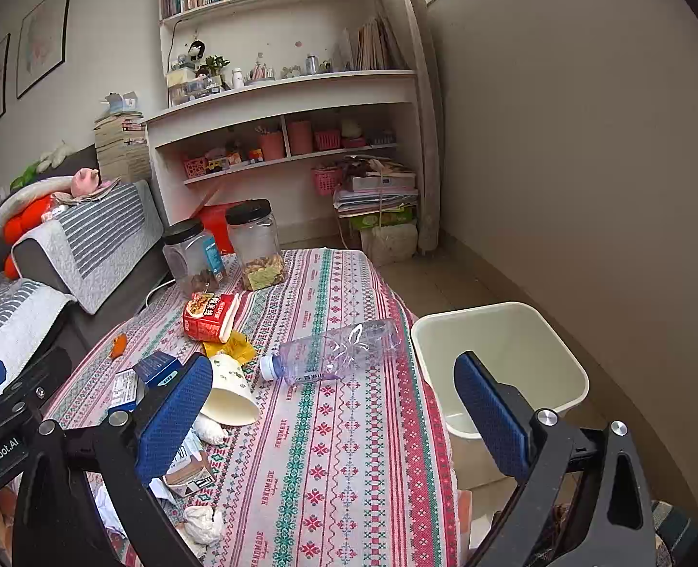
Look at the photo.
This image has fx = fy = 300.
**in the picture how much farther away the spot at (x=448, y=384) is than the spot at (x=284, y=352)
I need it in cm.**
Roughly 15.8 centimetres.

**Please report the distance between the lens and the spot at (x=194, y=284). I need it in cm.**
Roughly 57.6 centimetres.

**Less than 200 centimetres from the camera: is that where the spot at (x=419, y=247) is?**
Yes.

